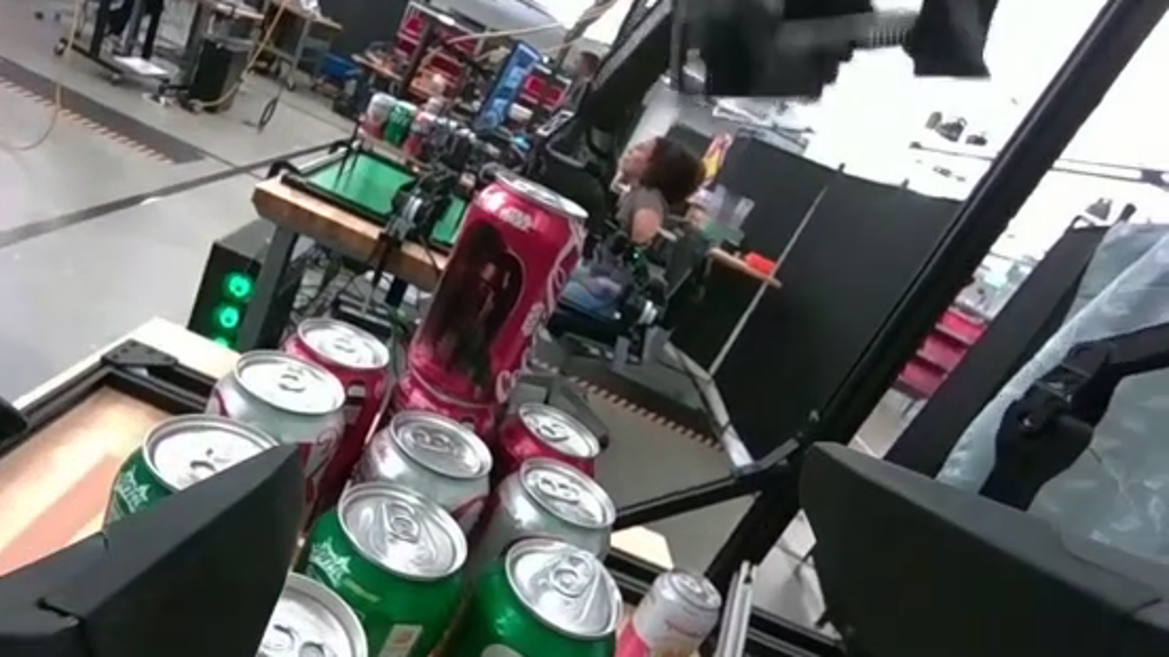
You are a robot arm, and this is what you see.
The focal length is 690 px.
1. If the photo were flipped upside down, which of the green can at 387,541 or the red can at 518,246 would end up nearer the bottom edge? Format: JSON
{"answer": "the red can"}
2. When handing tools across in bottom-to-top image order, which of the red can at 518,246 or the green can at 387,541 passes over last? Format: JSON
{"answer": "the red can"}
